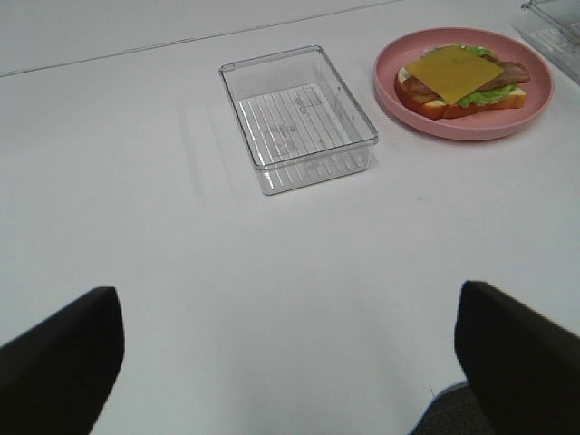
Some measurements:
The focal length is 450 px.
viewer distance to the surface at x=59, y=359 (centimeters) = 9.0
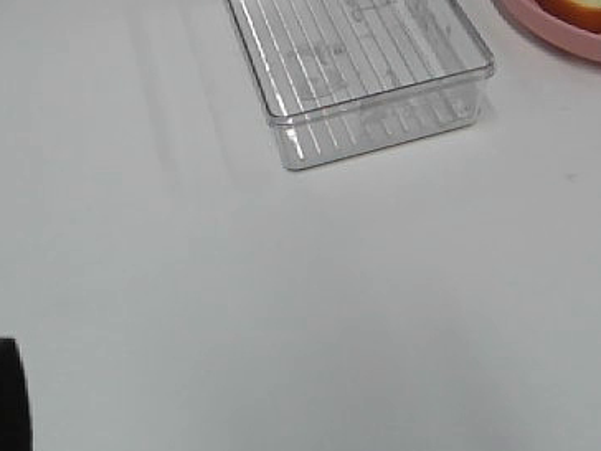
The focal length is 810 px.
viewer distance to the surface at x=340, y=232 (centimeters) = 44.5
